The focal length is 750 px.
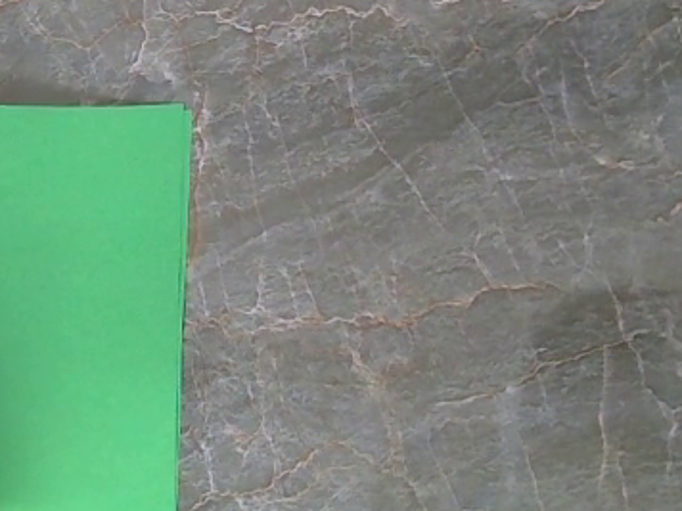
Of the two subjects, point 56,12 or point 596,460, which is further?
point 56,12

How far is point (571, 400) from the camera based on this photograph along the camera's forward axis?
15.0cm

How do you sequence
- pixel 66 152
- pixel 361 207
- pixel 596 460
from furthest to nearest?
pixel 66 152 > pixel 361 207 > pixel 596 460

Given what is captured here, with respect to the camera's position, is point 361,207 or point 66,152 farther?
point 66,152

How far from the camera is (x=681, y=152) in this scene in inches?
5.90

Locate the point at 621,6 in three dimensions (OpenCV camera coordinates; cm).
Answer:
(5.5, -4.8, 15.6)

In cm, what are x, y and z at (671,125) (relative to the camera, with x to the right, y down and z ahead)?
(6.3, -2.4, 15.1)

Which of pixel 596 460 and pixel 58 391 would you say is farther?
pixel 58 391

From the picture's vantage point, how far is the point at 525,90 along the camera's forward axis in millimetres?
160

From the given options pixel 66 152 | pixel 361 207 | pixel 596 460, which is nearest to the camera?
pixel 596 460

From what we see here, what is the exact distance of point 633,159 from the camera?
0.500 feet

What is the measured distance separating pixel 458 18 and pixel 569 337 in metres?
0.071

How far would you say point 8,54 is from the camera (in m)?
0.204

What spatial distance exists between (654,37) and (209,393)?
12.0 cm

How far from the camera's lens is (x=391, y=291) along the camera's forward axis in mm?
164

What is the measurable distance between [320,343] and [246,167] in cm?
4.5

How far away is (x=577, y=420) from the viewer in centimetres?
15.0

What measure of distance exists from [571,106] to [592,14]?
0.019 meters

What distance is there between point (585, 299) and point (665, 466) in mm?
35

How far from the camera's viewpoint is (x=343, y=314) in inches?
6.55

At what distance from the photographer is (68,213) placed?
192 mm

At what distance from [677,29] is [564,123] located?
0.026 metres

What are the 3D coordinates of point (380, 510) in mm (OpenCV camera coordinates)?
(8, 55, 159)
